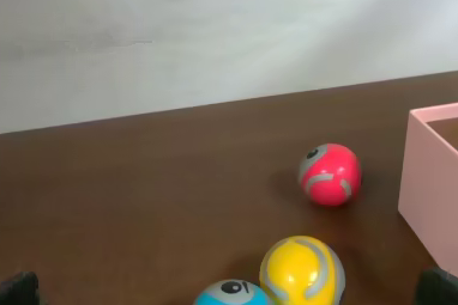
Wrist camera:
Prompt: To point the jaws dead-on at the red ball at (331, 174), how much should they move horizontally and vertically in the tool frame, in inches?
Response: right: 3.5 in; down: 3.9 in

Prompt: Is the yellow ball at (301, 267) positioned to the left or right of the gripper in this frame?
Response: right

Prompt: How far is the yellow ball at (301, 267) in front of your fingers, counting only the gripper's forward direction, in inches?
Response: 4.8 in

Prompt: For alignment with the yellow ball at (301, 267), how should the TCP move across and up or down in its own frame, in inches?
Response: right: 1.7 in; down: 4.1 in

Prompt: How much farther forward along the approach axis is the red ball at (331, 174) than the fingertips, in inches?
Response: 9.2 in

